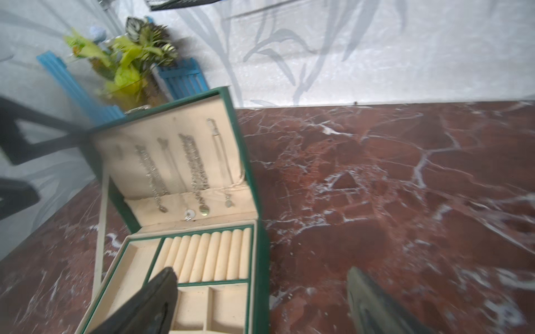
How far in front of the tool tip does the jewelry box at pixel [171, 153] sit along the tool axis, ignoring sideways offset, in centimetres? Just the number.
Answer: 17.7
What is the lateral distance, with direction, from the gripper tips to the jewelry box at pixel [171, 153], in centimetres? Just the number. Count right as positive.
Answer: -12.6
